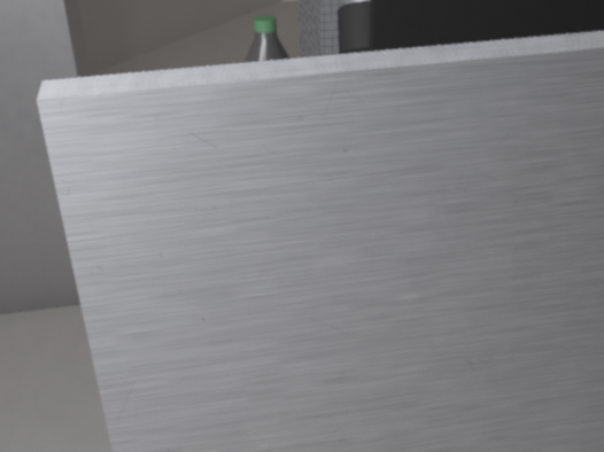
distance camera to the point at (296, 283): 31.4 cm
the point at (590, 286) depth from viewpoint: 34.4 cm
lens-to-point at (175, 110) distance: 27.0 cm
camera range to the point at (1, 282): 212.1 cm
